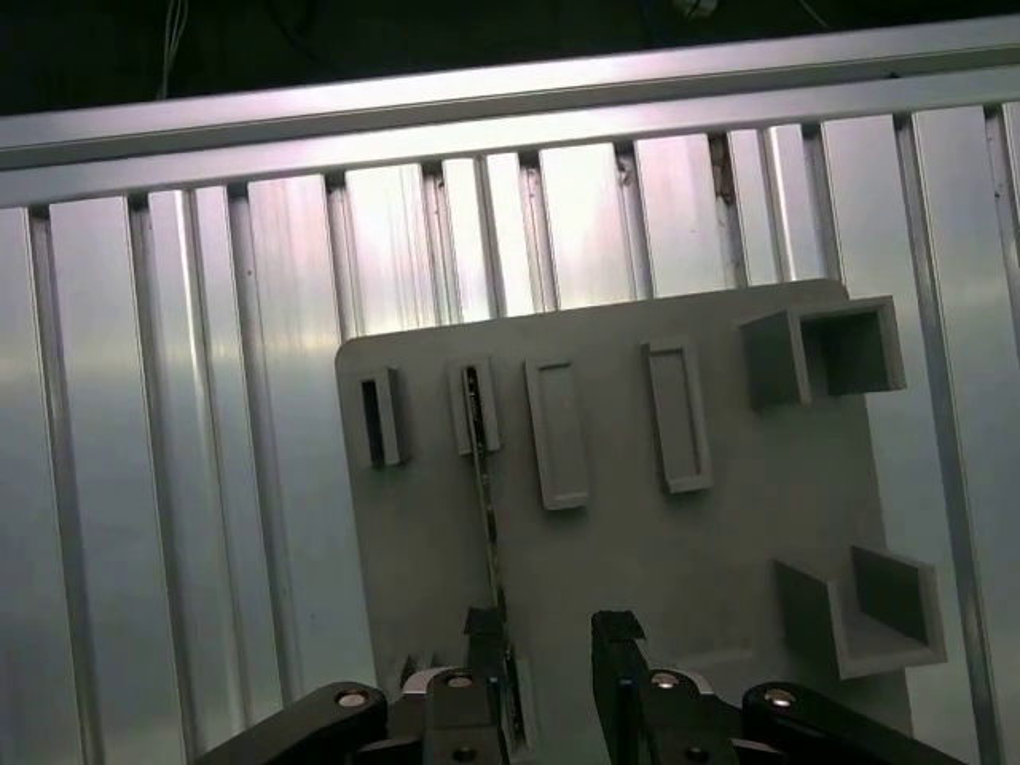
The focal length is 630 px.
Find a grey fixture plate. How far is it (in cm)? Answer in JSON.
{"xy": [671, 529], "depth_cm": 24.7}
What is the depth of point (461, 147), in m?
0.257
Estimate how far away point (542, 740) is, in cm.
24.4
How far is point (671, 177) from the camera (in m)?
0.260
